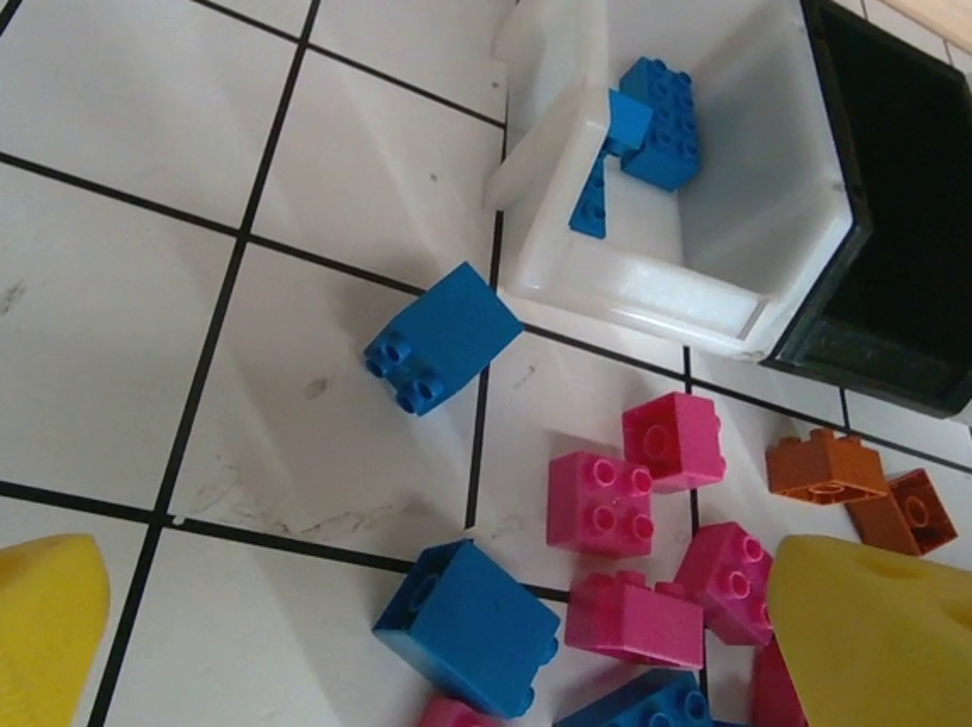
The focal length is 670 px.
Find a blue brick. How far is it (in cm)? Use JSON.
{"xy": [660, 697], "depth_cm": 21.4}
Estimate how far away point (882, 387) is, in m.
0.299
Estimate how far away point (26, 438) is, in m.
0.189
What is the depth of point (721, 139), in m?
0.323
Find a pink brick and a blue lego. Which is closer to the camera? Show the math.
Pink brick: pixel (601, 493), depth ≈ 23.4 cm
Blue lego: pixel (460, 621), depth ≈ 18.6 cm
Compare the depths: 18.6 < 23.4
Answer: blue lego
